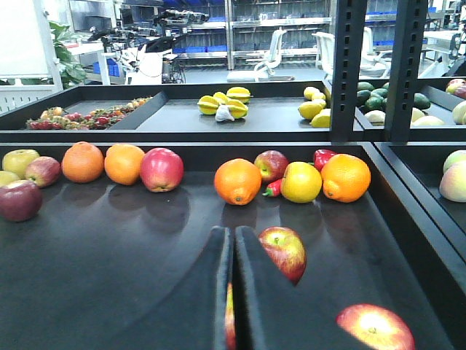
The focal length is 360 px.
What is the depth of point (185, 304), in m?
0.073
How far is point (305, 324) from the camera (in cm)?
6.7
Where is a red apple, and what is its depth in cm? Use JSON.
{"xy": [162, 168], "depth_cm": 76.6}
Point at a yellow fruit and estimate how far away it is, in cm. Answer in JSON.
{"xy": [301, 182], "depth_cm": 69.0}
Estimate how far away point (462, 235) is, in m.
0.489
